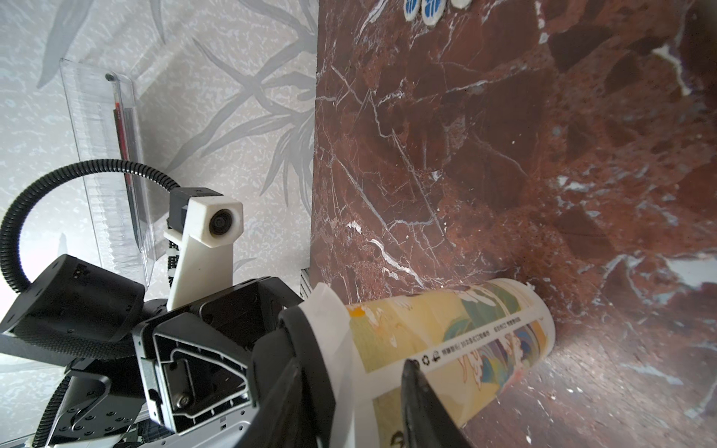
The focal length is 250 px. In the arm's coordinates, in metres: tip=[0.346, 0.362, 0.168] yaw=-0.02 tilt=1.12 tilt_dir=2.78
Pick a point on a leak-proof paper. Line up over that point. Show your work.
Leak-proof paper: pixel (329, 310)
Where the gripper would land: (566, 290)
Error right in the image ~ -0.023 m
Error up in the image ~ 0.012 m (measured parallel to the ground, though from here the point appears below the landing spot)
Image right, in the arm's axes = (cos(yaw), sin(yaw)) = (cos(-0.02), sin(-0.02)) = (1.000, -0.020)
Image up, in the arm's axes = (-sin(yaw), cos(yaw)) = (0.020, 1.000)
Move = error right * image right + error up * image up = -0.023 * (1.000, -0.020) + 0.012 * (0.020, 1.000) = (-0.023, 0.012) m
Target = tip + move = (0.346, 0.362) + (-0.023, 0.012) = (0.323, 0.374) m
Length of the move = sqrt((-0.023)**2 + 0.012**2) = 0.026 m
Lined up already (within 0.02 m)? 0.026 >= 0.02, so no
